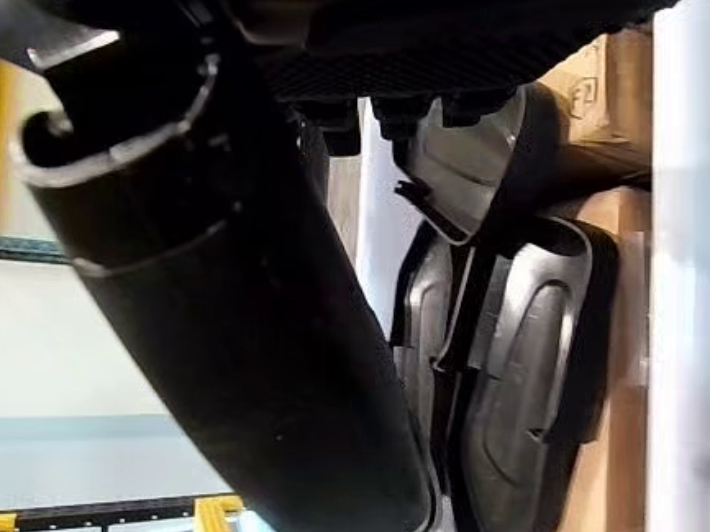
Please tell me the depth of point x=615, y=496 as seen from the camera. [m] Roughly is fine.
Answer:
About 0.34 metres.
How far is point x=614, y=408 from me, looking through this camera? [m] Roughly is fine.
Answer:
Close to 0.34 metres.
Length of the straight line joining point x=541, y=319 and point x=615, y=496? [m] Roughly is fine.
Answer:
The distance is about 0.13 metres.
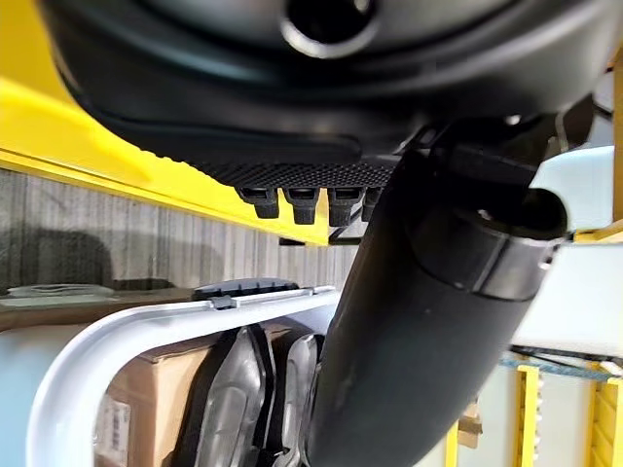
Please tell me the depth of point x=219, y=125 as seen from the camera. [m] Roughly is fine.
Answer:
About 0.05 metres.
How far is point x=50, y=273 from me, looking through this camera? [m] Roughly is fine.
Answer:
Close to 0.51 metres.
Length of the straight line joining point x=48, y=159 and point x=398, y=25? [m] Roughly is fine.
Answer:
The distance is about 0.46 metres.
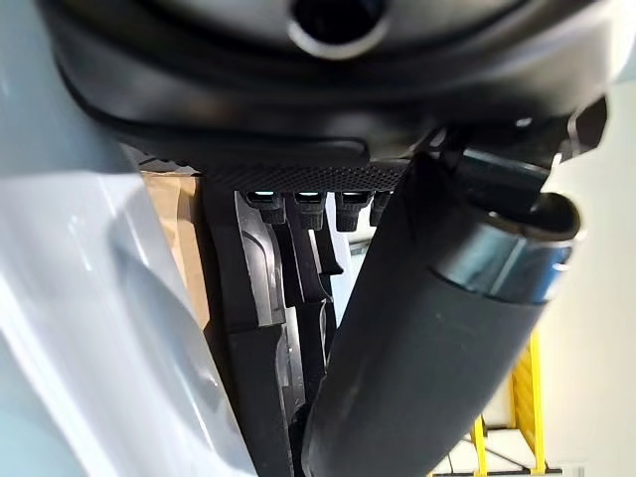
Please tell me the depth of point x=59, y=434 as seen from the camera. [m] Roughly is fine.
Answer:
About 0.11 metres.
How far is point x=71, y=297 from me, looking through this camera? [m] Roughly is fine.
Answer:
Close to 0.11 metres.
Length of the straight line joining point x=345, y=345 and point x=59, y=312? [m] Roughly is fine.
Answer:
The distance is about 0.11 metres.
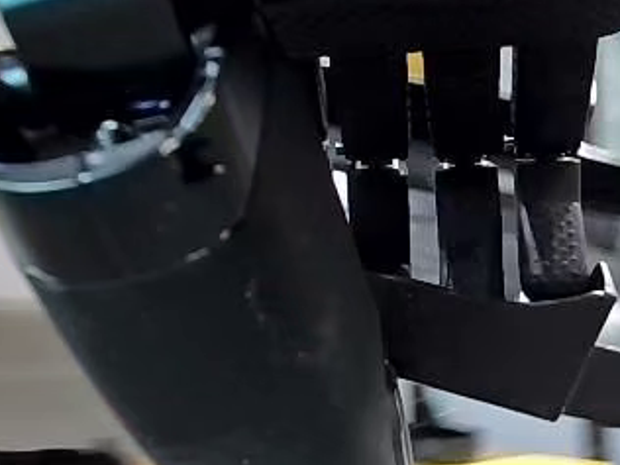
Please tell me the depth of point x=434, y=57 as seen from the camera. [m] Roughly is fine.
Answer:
About 0.09 metres.
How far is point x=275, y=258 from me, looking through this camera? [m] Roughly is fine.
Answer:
Close to 0.06 metres.
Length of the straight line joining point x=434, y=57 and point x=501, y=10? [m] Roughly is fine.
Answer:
The distance is about 0.03 metres.
